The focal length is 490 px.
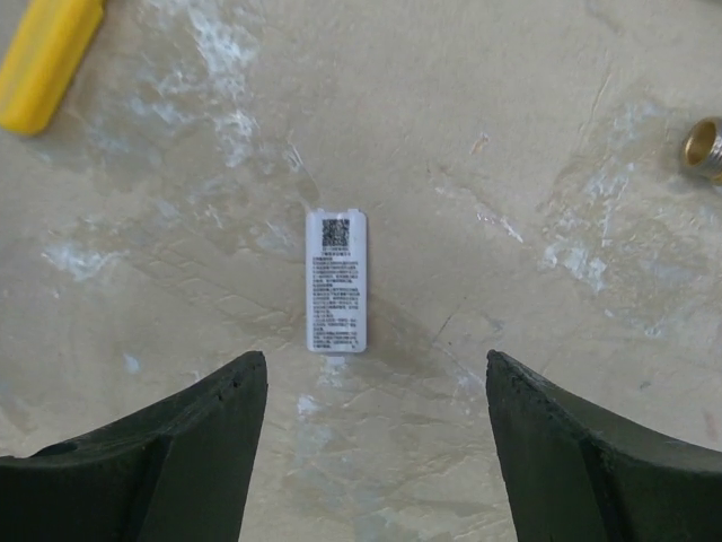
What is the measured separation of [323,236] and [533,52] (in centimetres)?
10.6

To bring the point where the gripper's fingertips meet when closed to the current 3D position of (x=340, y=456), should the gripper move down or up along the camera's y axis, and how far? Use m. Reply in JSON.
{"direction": "down", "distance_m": 0.053}

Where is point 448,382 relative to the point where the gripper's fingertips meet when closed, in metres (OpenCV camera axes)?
(0.032, 0.019, 0.058)

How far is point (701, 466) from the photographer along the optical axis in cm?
5.8

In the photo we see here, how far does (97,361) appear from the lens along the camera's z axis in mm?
211

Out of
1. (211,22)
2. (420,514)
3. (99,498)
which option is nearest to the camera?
(99,498)

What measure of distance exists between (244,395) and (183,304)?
0.096m

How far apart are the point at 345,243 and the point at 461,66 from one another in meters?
0.080

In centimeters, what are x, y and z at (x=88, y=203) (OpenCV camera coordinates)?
(-10.9, -2.7, 20.0)

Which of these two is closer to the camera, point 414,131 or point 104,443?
point 104,443

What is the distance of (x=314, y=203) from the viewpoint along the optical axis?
0.196 meters

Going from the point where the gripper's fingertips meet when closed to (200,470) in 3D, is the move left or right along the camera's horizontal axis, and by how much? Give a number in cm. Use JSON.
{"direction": "left", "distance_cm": 3.5}

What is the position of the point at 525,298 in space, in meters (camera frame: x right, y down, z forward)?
(0.067, 0.011, 0.198)

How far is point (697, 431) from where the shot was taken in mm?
205

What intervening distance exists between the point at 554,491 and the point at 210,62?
181mm

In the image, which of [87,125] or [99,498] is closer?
[99,498]

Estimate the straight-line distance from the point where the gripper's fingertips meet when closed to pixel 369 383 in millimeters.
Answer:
63

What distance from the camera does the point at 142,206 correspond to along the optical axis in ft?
0.652

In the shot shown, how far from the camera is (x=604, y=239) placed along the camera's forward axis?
19.2 centimetres

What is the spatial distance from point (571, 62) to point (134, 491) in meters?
0.193

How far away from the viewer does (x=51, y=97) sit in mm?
184

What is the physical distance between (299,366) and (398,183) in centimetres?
8.6

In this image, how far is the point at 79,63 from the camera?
0.190 m

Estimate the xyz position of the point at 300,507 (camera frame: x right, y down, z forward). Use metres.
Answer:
(-0.027, 0.106, 0.219)

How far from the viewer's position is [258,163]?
194 mm

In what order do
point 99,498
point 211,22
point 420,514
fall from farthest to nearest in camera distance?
1. point 420,514
2. point 211,22
3. point 99,498
